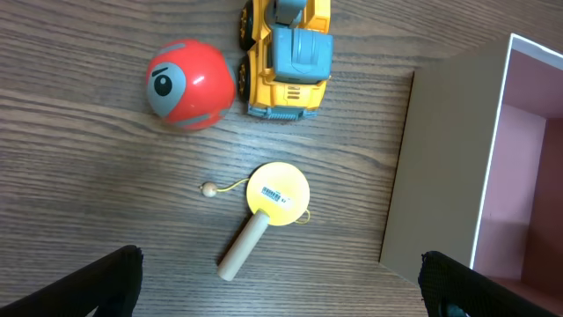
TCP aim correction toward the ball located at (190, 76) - left by 5.4 cm, up by 4.3 cm
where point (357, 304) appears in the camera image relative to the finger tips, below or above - below
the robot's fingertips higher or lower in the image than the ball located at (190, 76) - lower
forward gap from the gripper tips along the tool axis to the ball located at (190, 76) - 10.1 cm
